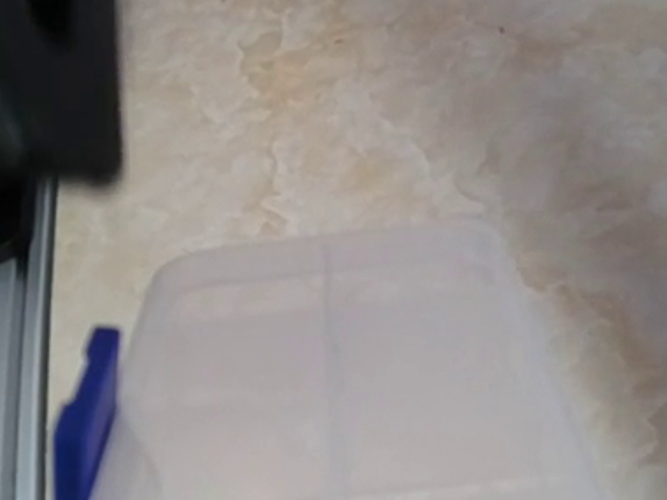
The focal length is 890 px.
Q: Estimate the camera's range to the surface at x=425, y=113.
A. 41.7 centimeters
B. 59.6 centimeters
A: A
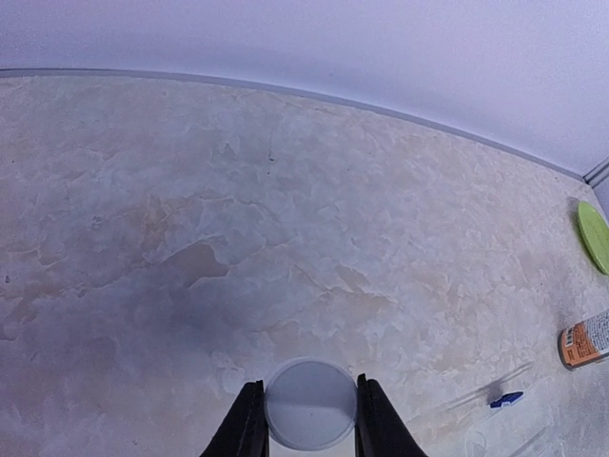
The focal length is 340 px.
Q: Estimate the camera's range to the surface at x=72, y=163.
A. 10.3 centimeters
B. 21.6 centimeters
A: B
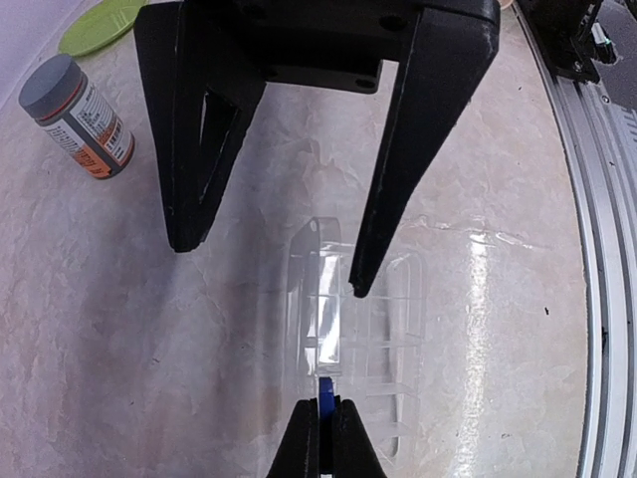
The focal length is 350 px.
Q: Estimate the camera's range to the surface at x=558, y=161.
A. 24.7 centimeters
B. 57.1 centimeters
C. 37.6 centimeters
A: A
